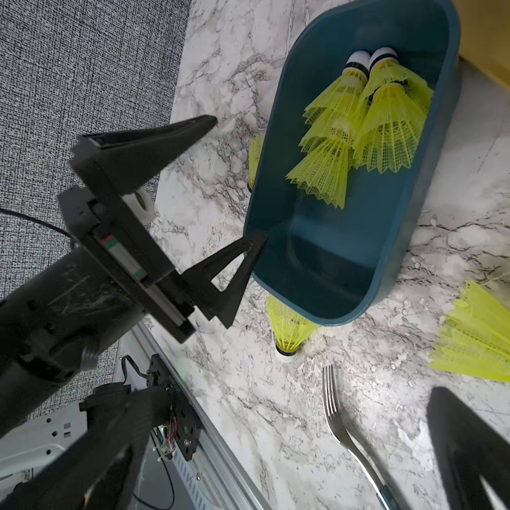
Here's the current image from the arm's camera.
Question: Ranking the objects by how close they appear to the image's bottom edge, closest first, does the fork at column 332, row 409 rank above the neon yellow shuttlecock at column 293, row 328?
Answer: yes

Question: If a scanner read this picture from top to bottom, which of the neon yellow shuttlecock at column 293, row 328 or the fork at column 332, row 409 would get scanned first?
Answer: the neon yellow shuttlecock

